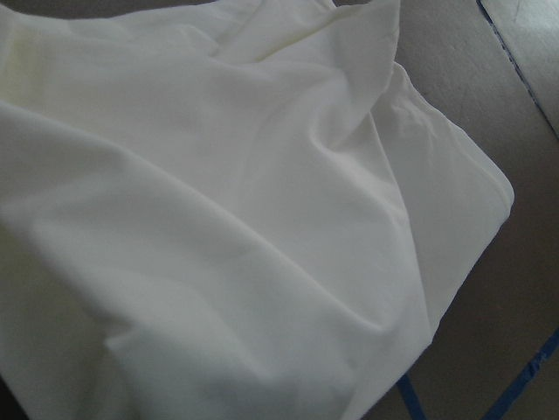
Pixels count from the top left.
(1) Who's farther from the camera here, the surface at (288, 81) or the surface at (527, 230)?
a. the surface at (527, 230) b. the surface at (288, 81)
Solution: a.
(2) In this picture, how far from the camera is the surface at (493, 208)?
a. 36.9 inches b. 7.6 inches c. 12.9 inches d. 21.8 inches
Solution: c.
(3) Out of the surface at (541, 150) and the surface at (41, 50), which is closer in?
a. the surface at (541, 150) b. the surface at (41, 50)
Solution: b.
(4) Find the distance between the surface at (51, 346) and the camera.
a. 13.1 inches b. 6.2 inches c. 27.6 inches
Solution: b.
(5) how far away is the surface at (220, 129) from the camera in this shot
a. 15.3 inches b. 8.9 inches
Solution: b.
